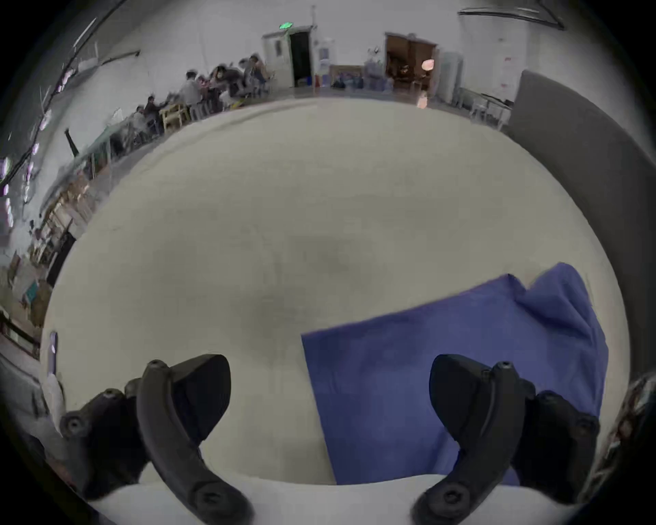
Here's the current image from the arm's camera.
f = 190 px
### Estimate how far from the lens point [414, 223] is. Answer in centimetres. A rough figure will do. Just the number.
22

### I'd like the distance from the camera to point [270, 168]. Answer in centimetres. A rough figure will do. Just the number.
30

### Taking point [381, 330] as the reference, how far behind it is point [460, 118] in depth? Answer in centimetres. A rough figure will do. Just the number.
51

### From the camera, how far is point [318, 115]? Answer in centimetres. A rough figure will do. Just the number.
50

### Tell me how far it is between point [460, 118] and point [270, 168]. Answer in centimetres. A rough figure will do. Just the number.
104

